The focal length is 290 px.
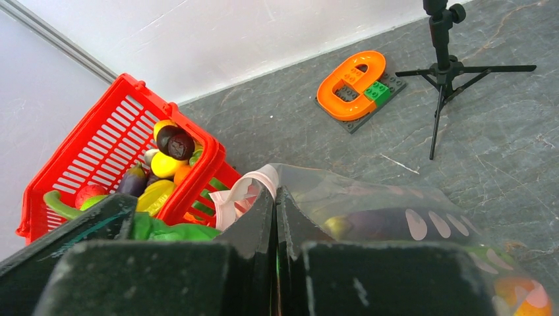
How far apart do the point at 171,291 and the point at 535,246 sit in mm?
410

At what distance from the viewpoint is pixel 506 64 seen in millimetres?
419

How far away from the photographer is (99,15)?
70.3 cm

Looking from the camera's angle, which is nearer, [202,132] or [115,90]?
[202,132]

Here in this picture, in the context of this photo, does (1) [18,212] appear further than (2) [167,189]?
Yes

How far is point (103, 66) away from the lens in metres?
0.85

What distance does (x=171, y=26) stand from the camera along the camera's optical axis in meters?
0.70

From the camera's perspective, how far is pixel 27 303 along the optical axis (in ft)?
0.41

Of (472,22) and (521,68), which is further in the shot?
(472,22)

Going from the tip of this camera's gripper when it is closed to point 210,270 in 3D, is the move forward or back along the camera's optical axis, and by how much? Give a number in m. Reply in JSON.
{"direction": "back", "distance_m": 0.117}

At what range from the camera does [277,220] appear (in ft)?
0.33

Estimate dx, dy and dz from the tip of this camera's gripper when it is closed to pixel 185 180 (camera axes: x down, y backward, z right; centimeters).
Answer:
(0.5, -14.1, -9.3)

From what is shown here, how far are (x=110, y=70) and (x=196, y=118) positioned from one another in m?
0.33

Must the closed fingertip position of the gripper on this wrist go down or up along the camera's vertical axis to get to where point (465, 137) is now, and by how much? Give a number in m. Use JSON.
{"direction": "up", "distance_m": 0.047}

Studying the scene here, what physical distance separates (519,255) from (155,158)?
62.1 centimetres

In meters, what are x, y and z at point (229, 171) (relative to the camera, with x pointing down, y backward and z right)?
(0.015, -0.336, -0.058)

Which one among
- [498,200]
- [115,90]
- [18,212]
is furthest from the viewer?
[18,212]

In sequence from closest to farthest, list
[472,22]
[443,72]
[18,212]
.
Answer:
[443,72]
[472,22]
[18,212]

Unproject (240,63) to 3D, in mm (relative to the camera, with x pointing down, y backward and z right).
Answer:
(-257, -765, -100)

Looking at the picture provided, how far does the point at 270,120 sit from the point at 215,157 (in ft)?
1.17

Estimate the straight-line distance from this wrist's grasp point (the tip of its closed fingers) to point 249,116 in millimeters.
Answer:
559

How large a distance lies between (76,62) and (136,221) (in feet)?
2.86

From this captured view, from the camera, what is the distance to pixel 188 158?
1.786 ft

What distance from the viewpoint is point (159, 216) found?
28.3cm

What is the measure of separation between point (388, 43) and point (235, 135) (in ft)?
1.27

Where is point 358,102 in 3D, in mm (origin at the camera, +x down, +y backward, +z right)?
(-100, -504, 142)

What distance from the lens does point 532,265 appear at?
11.86 inches
